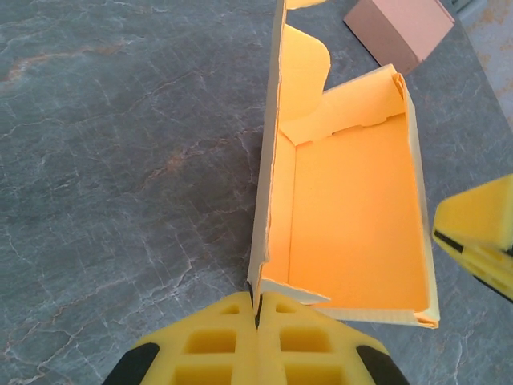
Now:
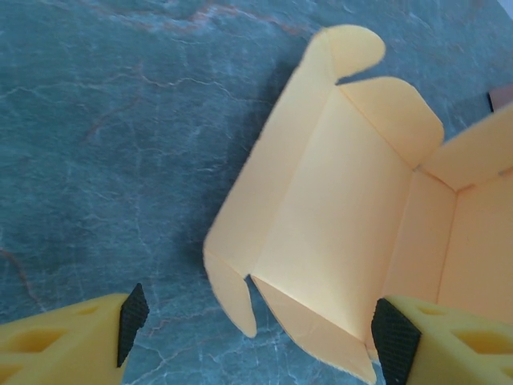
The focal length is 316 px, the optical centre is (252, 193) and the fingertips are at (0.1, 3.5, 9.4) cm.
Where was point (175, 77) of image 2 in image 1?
[8, 128]
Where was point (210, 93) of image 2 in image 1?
[45, 128]
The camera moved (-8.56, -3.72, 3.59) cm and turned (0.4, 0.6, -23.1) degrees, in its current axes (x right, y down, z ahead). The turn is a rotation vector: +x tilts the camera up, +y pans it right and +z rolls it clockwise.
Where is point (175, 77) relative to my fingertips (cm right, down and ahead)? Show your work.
Same point in image 1: (8, 128)
Lens distortion: small
Without the rotation = (8, 128) rotated by (-0.4, -0.6, 23.1) degrees = (48, 38)
Shift in x = 48 − 175 = -127 px
Pixels from centre = 48 − 252 = -204 px
Depth = (focal length × move right − pixels from centre × move ahead) ÷ shift = (316 × (-8.56) − (-204) × 3.59) ÷ (-127) = (-2704.96 − (-732.36)) ÷ (-127) = -1972.6 ÷ (-127) = 15.5 cm
Right of the camera = (x − centre x) × depth ÷ focal length = (175 − 252) × 15.5 ÷ 316 = -3.8 cm
Down from the camera = (y − centre y) × depth ÷ focal length = (77 − 193) × 15.5 ÷ 316 = -5.7 cm
From the fingertips = (right, down, depth) − fingertips = (-3.8, -5.7, 15.5) − (0.1, 3.5, 9.4) = (-3.9, -9.2, 6.1) cm
Is that point where the fingertips would close? no
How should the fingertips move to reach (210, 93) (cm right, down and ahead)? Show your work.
Same point in image 1: (45, 128)
Lens distortion: small
Without the rotation = (45, 128) rotated by (-0.4, -0.6, 23.1) degrees = (83, 53)
Shift in x = 83 − 210 = -127 px
Pixels from centre = 83 − 252 = -169 px
Depth = (focal length × move right − pixels from centre × move ahead) ÷ shift = (316 × (-8.56) − (-169) × 3.59) ÷ (-127) = (-2704.96 − (-606.71)) ÷ (-127) = -2098.25 ÷ (-127) = 16.5 cm
Right of the camera = (x − centre x) × depth ÷ focal length = (210 − 252) × 16.5 ÷ 316 = -2.2 cm
Down from the camera = (y − centre y) × depth ÷ focal length = (93 − 193) × 16.5 ÷ 316 = -5.2 cm
From the fingertips = (right, down, depth) − fingertips = (-2.2, -5.2, 16.5) − (0.1, 3.5, 9.4) = (-2.3, -8.7, 7.1) cm
Is that point where the fingertips would close? no
